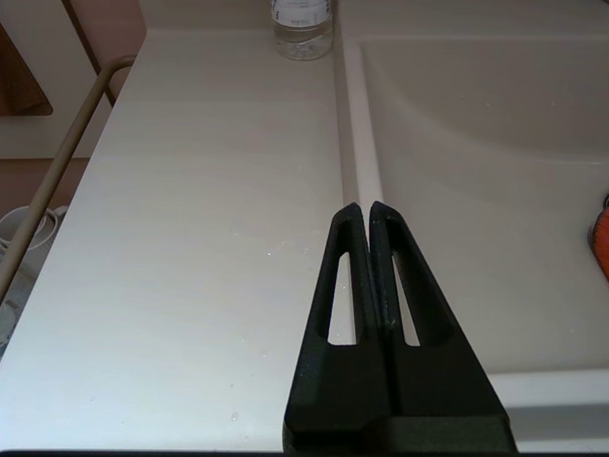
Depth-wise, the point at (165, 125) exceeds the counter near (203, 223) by 8 cm.
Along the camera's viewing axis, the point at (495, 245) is 36 cm out.
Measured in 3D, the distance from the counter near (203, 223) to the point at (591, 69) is 39 cm.
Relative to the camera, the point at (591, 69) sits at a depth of 39 cm.
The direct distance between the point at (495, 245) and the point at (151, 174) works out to 30 cm.
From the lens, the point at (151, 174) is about 36 cm away.
